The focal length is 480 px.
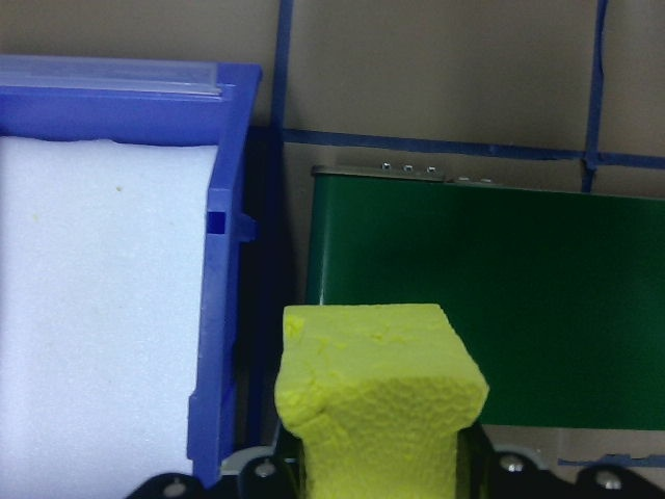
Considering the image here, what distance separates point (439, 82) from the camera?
363 mm

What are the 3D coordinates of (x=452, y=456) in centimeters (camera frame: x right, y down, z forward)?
(3.2, 5.8, 13.4)

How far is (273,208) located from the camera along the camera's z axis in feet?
1.17

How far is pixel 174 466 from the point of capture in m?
0.32

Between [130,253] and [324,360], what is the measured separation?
22.4cm

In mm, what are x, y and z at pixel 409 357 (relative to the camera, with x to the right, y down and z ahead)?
(21, 31, 141)

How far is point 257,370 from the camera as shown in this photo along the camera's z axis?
35.8 centimetres

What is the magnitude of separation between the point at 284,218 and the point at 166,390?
14.3 centimetres

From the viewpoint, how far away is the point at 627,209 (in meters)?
0.30

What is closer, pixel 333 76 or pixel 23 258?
pixel 23 258

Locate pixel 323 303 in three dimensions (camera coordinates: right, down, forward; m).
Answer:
(-0.008, 0.032, 0.291)

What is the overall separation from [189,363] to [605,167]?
1.109 ft

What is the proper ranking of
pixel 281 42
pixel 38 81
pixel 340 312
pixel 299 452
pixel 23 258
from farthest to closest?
pixel 281 42 → pixel 23 258 → pixel 38 81 → pixel 340 312 → pixel 299 452

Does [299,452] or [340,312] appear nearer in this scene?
[299,452]

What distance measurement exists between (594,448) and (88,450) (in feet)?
1.21

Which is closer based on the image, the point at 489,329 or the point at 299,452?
the point at 299,452

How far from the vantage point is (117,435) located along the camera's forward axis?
31.7cm

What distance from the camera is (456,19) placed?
363mm

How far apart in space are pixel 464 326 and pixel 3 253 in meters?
0.30

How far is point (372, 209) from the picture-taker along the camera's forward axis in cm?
29.1

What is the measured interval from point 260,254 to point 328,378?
234mm

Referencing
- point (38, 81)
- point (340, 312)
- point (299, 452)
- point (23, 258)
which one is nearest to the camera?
point (299, 452)

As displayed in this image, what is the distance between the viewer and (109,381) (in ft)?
1.04
